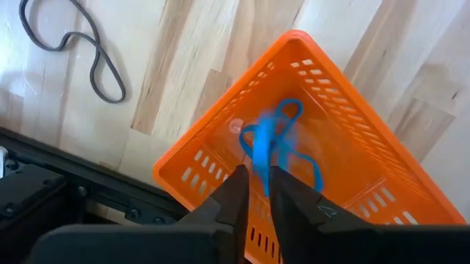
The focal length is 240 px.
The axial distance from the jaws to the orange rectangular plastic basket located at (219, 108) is 0.9 inches.
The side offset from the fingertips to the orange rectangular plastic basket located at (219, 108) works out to 0.7 inches to the left.
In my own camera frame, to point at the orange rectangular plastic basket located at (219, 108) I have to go up.
